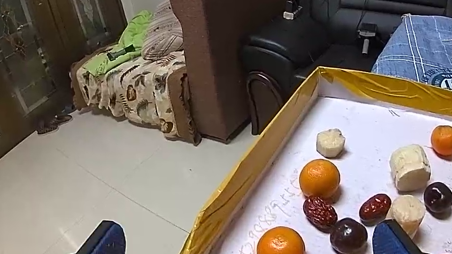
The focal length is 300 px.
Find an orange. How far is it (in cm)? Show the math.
Pixel: (280, 247)
Edges: (256, 250), (305, 250)
Size in pixels = 305 - 256 = 49 px
Actual size ~ 3.3 cm
Distance from the camera = focal length * actual size / size in pixels = 300 * 3.3 / 49 = 20.2 cm
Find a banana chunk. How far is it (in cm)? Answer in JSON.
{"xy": [410, 165], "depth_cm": 22.8}
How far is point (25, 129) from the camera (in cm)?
220.5
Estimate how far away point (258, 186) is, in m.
0.27
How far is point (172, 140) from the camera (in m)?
1.74
